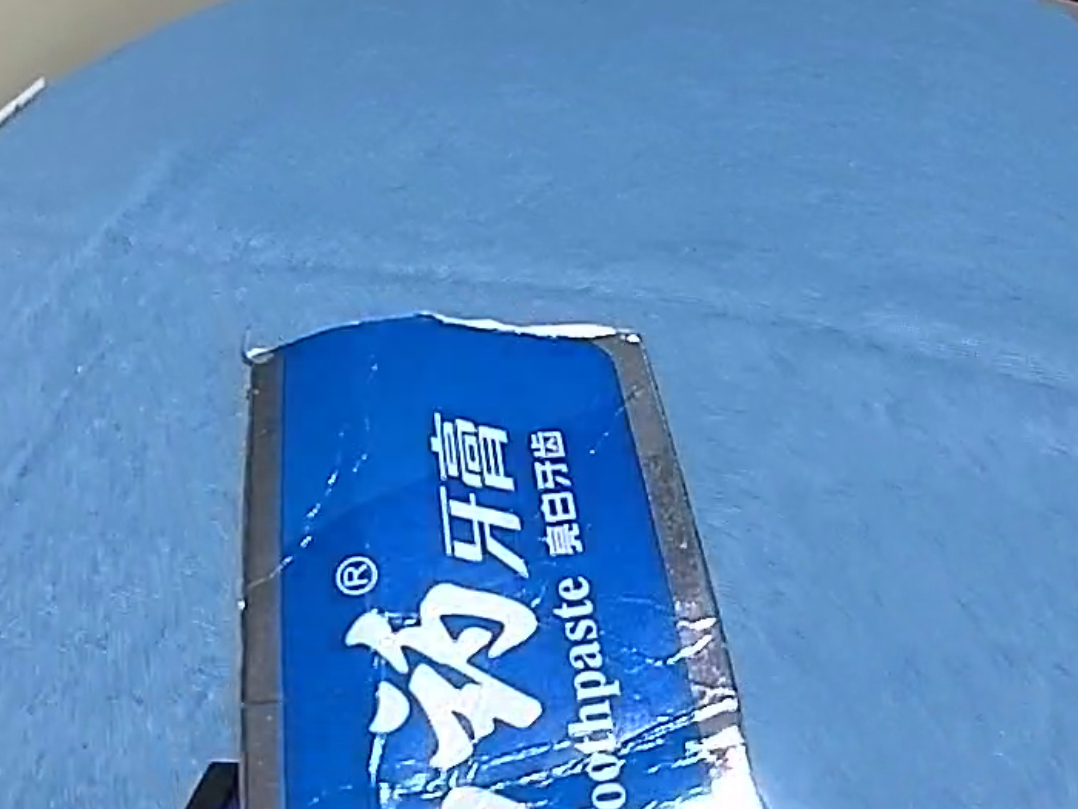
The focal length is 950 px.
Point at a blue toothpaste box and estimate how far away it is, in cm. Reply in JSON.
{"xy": [498, 777], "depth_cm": 9.4}
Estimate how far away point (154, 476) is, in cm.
28.5
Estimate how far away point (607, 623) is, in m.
0.103
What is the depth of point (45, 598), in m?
0.262
